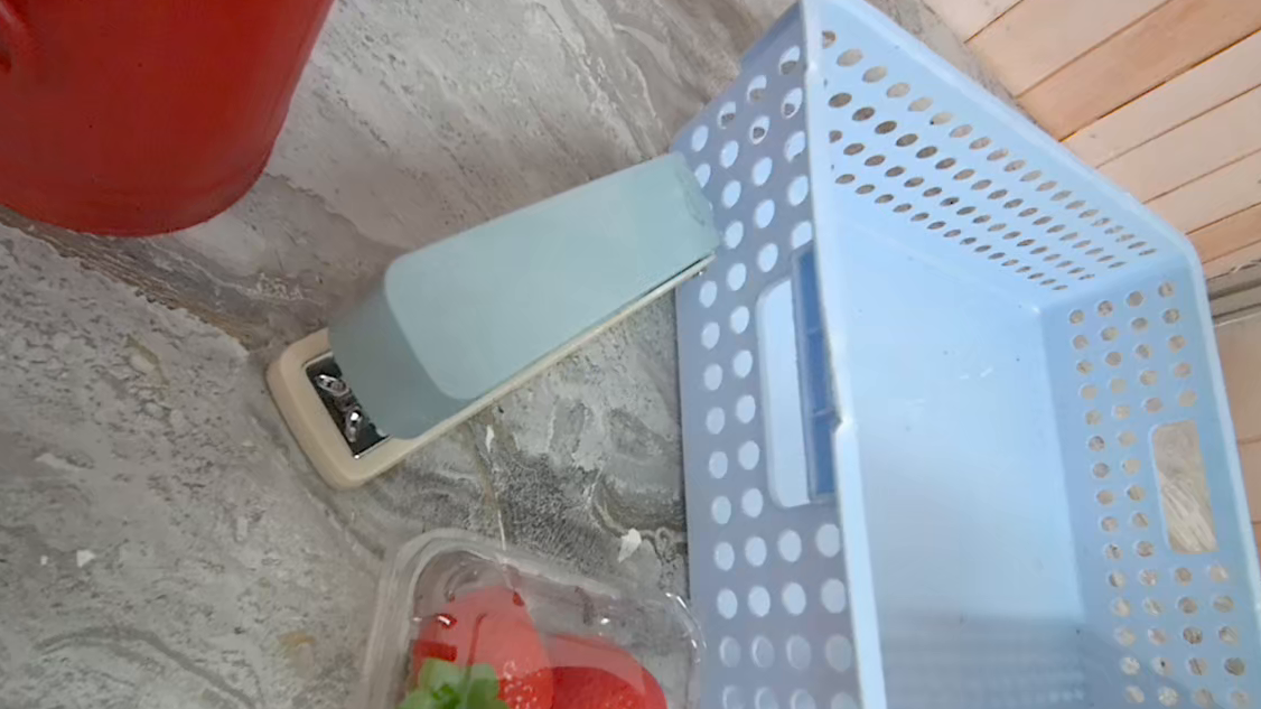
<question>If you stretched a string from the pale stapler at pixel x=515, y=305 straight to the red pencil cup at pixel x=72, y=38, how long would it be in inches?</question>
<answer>3.6 inches</answer>
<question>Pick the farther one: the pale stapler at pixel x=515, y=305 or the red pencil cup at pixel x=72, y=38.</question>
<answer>the pale stapler</answer>
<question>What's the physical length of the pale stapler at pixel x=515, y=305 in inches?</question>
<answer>5.5 inches</answer>
